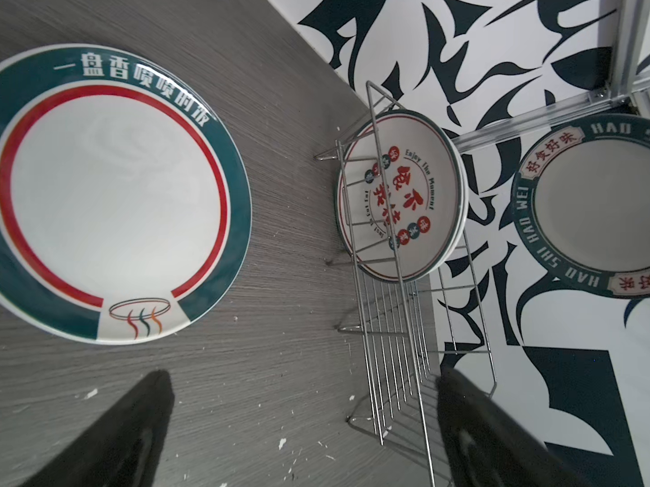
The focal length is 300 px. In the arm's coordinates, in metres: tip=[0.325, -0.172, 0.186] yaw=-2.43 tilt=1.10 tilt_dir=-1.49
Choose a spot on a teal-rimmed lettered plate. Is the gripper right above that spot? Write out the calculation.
Teal-rimmed lettered plate: at (615, 205)
Spot straight below the gripper: (95, 359)
Offset right in the image: about 0.399 m
Offset up in the image: about 0.141 m
Image right, in the arm's axes = (cos(yaw), sin(yaw)) = (cos(-2.43), sin(-2.43)) = (-0.757, -0.653)
Image up, in the arm's axes = (-sin(yaw), cos(yaw)) = (0.653, -0.757)
Move = offset right * image right + offset up * image up = 0.399 * (-0.757, -0.653) + 0.141 * (0.653, -0.757) = (-0.210, -0.367) m
Goal = tip + move = (0.325, -0.172) + (-0.210, -0.367) = (0.115, -0.539) m
Length of the move = sqrt((-0.210)^2 + (-0.367)^2) = 0.423 m
Lined up (within 0.02 m)? 0.423 >= 0.02, so no
